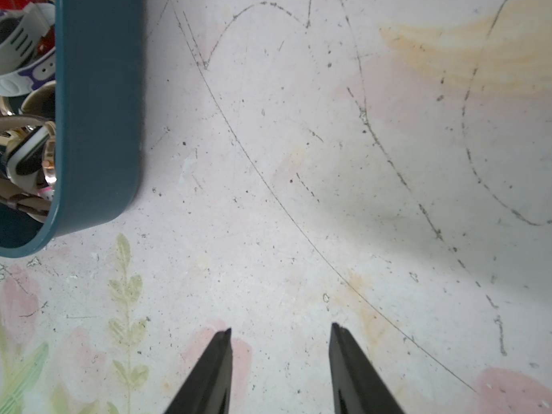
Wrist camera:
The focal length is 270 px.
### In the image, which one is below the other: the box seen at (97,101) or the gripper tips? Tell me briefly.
In the image, the gripper tips are below the box seen at (97,101).

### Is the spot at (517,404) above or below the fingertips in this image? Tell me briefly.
In the image, the spot at (517,404) is below the fingertips.

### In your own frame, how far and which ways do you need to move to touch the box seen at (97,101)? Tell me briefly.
About 4.2in to the left, 2.4in up and 3.8in forward.

